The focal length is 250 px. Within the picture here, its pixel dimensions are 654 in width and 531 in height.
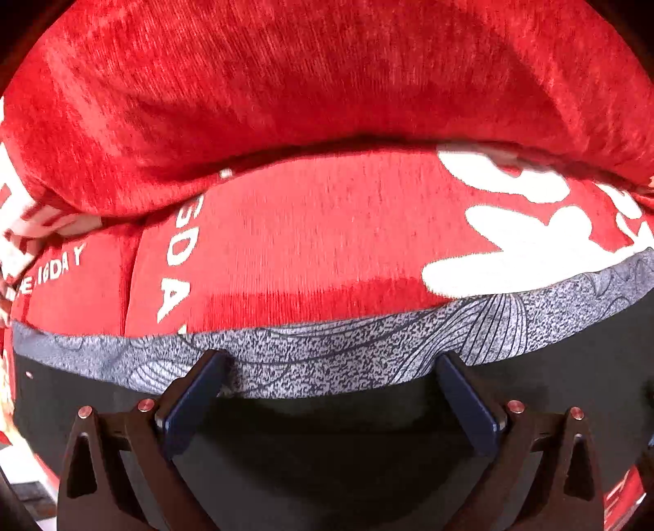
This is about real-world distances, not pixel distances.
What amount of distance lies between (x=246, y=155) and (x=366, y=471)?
19.2cm

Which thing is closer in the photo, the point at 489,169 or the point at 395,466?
the point at 395,466

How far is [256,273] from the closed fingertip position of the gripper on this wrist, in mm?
55

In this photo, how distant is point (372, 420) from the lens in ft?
0.333

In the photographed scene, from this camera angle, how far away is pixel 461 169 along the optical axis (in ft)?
0.426

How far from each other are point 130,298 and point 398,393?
21.7 centimetres

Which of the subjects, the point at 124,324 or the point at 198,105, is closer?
the point at 198,105

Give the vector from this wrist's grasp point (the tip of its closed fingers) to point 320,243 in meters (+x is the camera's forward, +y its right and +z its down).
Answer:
(0.002, -0.004, -0.053)

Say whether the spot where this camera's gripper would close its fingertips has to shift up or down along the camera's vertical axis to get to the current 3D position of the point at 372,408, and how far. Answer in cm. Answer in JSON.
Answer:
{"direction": "down", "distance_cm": 2.5}

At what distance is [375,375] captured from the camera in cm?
10.7

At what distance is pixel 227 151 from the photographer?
13.4 cm

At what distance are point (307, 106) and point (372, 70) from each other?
0.037 metres

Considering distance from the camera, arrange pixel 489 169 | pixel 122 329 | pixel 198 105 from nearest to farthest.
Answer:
1. pixel 198 105
2. pixel 489 169
3. pixel 122 329

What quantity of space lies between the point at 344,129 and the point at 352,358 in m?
0.117

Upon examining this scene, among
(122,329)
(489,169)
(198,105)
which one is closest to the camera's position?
(198,105)

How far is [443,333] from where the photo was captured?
10.8 cm

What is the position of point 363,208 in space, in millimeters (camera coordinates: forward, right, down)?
(133, 19, -38)

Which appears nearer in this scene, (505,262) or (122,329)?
(505,262)

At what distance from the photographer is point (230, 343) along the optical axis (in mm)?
117

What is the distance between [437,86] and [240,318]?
0.497ft

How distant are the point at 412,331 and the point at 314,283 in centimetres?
5.3

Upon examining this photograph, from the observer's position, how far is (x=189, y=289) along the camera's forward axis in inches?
5.66

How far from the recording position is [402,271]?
0.123m

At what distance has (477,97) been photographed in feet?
0.261

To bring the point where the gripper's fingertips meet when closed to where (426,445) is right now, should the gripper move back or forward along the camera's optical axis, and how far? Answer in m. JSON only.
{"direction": "back", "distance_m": 0.037}

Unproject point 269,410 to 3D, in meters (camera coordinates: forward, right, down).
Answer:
(0.108, -0.029, 0.064)

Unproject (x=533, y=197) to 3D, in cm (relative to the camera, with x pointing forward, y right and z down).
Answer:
(12.0, 13.6, -5.4)
